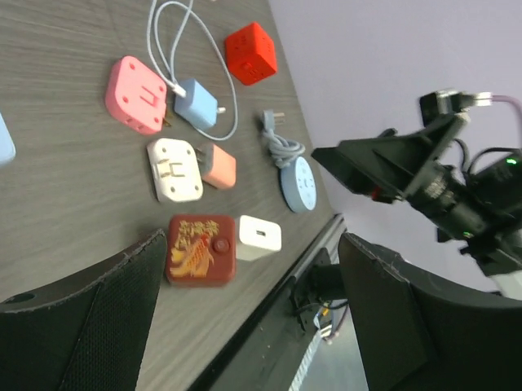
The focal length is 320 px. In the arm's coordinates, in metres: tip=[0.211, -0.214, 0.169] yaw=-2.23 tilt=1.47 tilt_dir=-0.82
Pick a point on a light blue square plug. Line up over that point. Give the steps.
Light blue square plug: at (196, 107)
Going straight down, the gripper lands at: (68, 282)
Offset right in the image: about 0.068 m
Offset up in the image: about 0.203 m
Image right, in the arm's axes = (cos(yaw), sin(yaw)) = (cos(-2.23), sin(-2.23)) = (-0.612, -0.790)
Image up, in the arm's axes = (-sin(yaw), cos(yaw)) = (0.790, -0.612)
Move = offset right * image right + offset up * image up = 0.068 * (-0.612, -0.790) + 0.203 * (0.790, -0.612) = (0.119, -0.178) m
New position = tip + move = (0.211, -0.214) + (0.119, -0.178) = (0.330, -0.392) m
Length of the move = sqrt(0.119^2 + (-0.178)^2) = 0.214 m
Lined up already (within 0.02 m)? 0.214 >= 0.02, so no
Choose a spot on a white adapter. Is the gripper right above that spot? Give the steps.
White adapter: at (173, 159)
Going straight down, the gripper lands at: (68, 282)
Offset right in the image: about 0.059 m
Offset up in the image: about 0.133 m
Image right, in the arm's axes = (cos(yaw), sin(yaw)) = (cos(-2.23), sin(-2.23)) = (-0.612, -0.790)
Image up, in the arm's axes = (-sin(yaw), cos(yaw)) = (0.790, -0.612)
Move = offset right * image right + offset up * image up = 0.059 * (-0.612, -0.790) + 0.133 * (0.790, -0.612) = (0.069, -0.128) m
New position = tip + move = (0.211, -0.214) + (0.069, -0.128) = (0.280, -0.342) m
Length of the move = sqrt(0.069^2 + (-0.128)^2) = 0.145 m
Lined up (within 0.02 m)? 0.145 >= 0.02, so no
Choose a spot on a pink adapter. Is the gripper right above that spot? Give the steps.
Pink adapter: at (136, 91)
Going straight down, the gripper lands at: (68, 282)
Offset right in the image: about 0.002 m
Offset up in the image: about 0.176 m
Image right, in the arm's axes = (cos(yaw), sin(yaw)) = (cos(-2.23), sin(-2.23)) = (-0.612, -0.790)
Image up, in the arm's axes = (-sin(yaw), cos(yaw)) = (0.790, -0.612)
Move = offset right * image right + offset up * image up = 0.002 * (-0.612, -0.790) + 0.176 * (0.790, -0.612) = (0.138, -0.109) m
New position = tip + move = (0.211, -0.214) + (0.138, -0.109) = (0.349, -0.323) m
Length of the move = sqrt(0.138^2 + (-0.109)^2) = 0.176 m
Lined up (within 0.02 m)? 0.176 >= 0.02, so no
